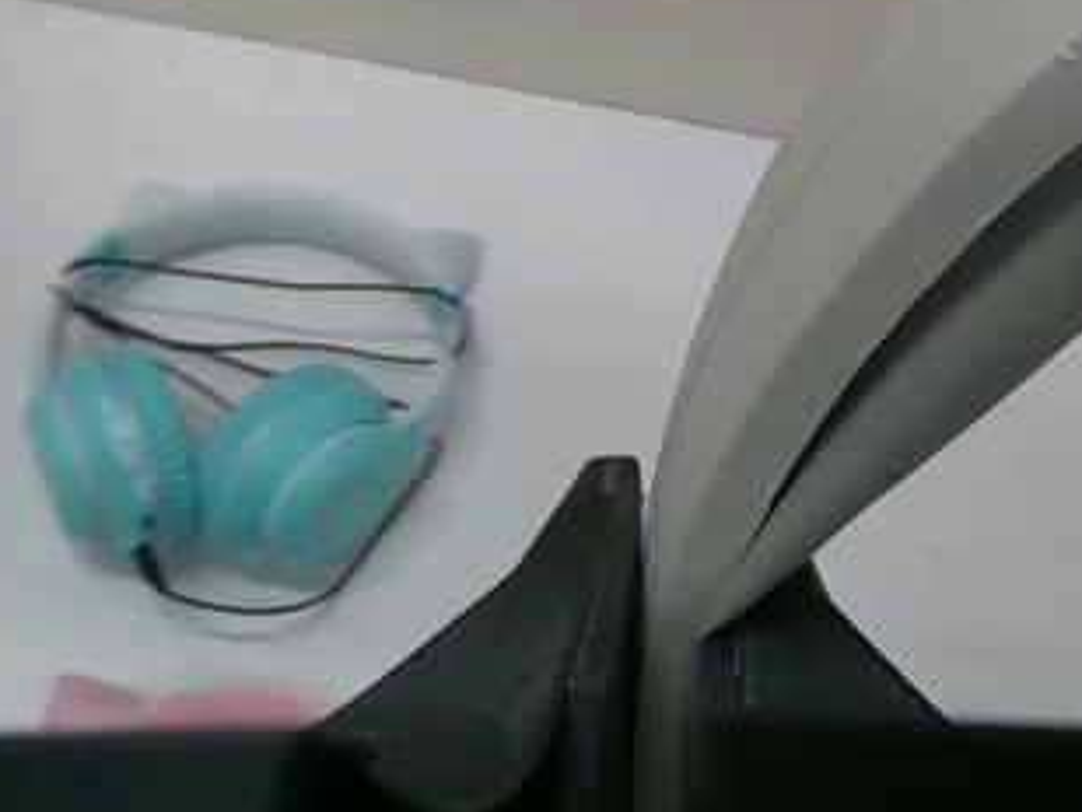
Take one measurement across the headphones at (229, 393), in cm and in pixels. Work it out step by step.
Real size ≈ 17.5 cm
Edge pixels: (39, 344), (439, 449)
Size in pixels = √((439 - 39)² + (449 - 344)²) = 414 px
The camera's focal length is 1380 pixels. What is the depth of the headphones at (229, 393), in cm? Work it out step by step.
Depth = focal length · real size / size in pixels = 1380 · 17.5 / 414 = 58.3 cm
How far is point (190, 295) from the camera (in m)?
0.647
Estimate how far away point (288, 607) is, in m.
0.573
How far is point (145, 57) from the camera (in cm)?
72.3
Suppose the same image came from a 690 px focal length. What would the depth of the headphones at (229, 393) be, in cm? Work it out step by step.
Depth = focal length · real size / size in pixels = 690 · 17.5 / 414 = 29.2 cm
